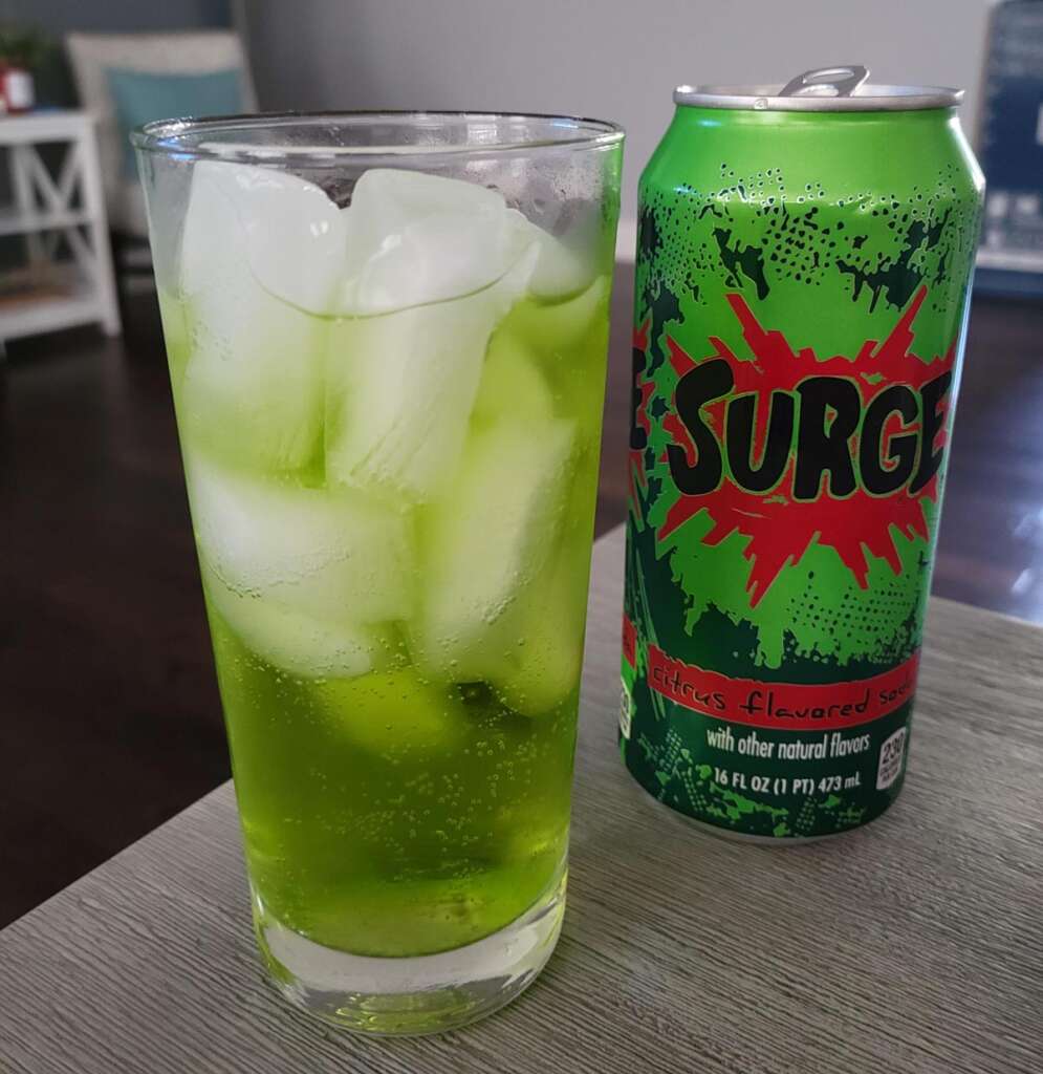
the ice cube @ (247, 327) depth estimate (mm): 302
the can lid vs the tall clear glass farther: can lid
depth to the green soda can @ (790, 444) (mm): 351
